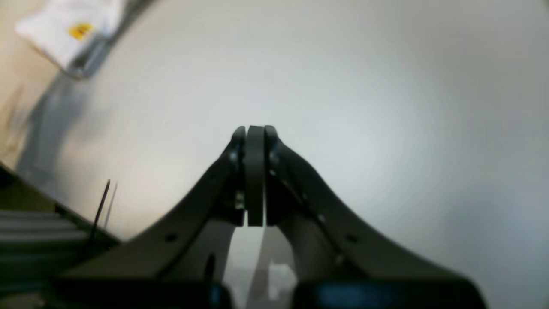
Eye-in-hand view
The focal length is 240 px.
(1) What's farther from the viewpoint: the thin rod located at (101, 206) or the spot at (28, 122)?
A: the thin rod located at (101, 206)
B: the spot at (28, 122)
Solution: B
(2) What is the direct line distance between the shirt located at (64, 30) and the thin rod located at (101, 206)?
A: 120 mm
B: 346 mm
C: 170 mm
D: 243 mm
Solution: D
(3) Estimate how far from the lens the shirt located at (64, 30) is.
A: 304 mm
B: 575 mm
C: 161 mm
D: 85 mm
Solution: A
(4) Based on this photo, what's the distance between the spot at (22, 54) and the spot at (170, 67)?
A: 526 mm
B: 262 mm
Solution: B
(5) Find how much deeper the spot at (170, 67) is than the spot at (264, 250) in this image.
A: 102 mm
B: 71 mm
Solution: B
